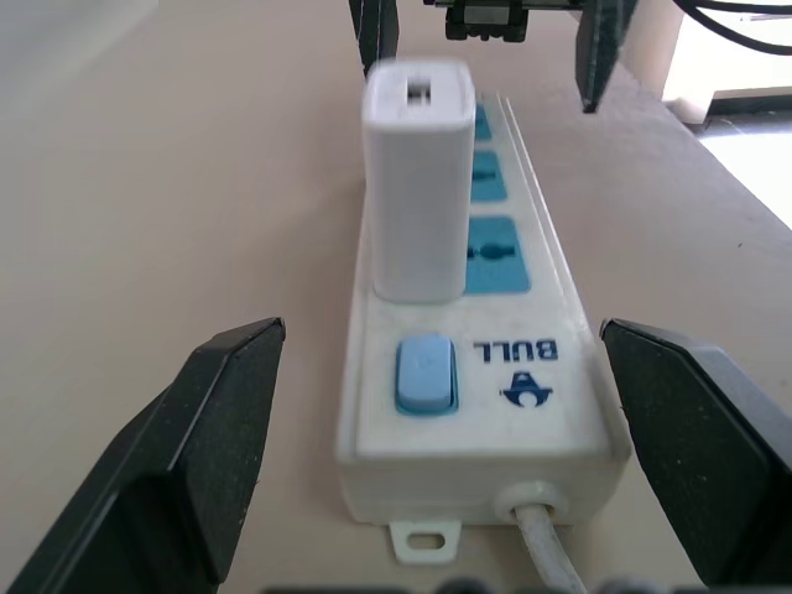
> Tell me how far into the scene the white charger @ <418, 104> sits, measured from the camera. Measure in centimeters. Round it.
10 cm from the camera.
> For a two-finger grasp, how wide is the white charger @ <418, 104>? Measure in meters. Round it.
I'd put it at 0.02 m.
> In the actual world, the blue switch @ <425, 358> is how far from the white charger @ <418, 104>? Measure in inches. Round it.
Roughly 2 in.
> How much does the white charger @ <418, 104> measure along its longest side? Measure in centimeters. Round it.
That's around 6 cm.
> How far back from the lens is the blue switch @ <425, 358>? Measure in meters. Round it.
It's roughly 0.11 m from the lens.
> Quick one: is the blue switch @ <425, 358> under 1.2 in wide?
Yes.
